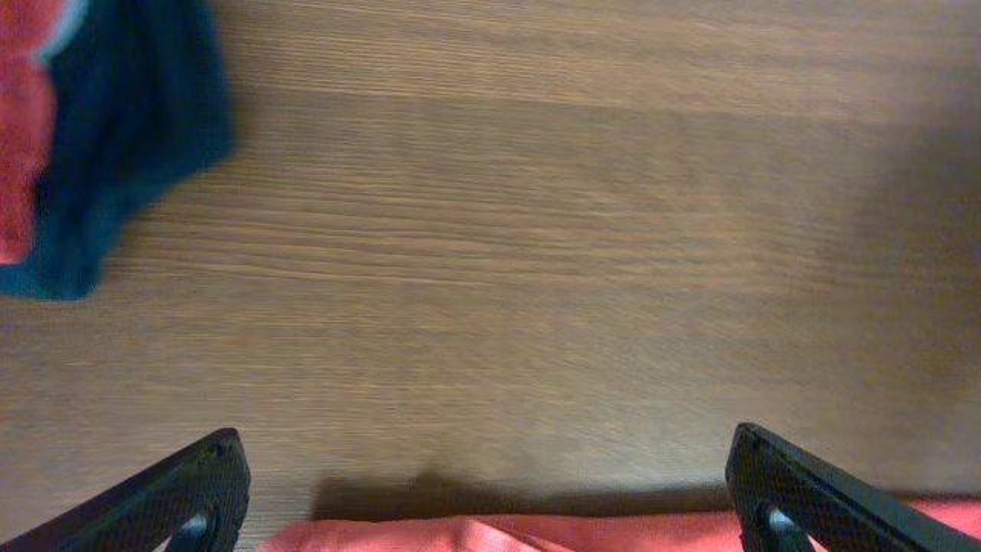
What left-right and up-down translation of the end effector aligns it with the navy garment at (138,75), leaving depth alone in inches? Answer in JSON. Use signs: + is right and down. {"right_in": -7.1, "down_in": -2.1}
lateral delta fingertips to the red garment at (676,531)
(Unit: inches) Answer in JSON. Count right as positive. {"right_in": 3.6}
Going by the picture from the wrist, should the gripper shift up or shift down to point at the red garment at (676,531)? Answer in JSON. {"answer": "down"}
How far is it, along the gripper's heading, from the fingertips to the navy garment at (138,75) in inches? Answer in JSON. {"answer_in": 7.8}
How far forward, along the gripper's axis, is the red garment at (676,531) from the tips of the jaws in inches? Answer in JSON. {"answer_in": 3.7}
